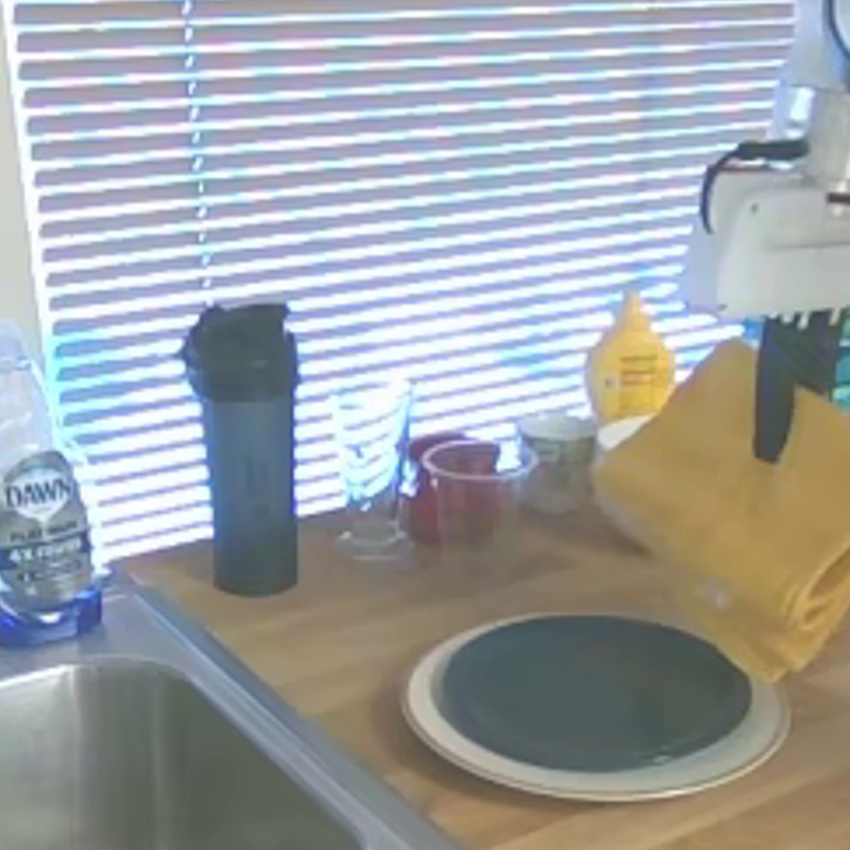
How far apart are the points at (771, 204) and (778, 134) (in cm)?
5.4
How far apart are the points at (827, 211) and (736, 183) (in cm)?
6.6
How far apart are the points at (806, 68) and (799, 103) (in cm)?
1.8
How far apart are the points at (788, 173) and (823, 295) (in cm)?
7.9
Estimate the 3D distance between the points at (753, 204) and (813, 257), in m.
0.065
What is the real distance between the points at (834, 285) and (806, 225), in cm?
4.8
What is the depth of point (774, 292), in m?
0.810
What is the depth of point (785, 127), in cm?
79.5
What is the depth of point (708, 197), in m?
0.777
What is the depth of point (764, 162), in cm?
78.3
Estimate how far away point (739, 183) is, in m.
0.780
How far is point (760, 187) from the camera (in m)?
0.773
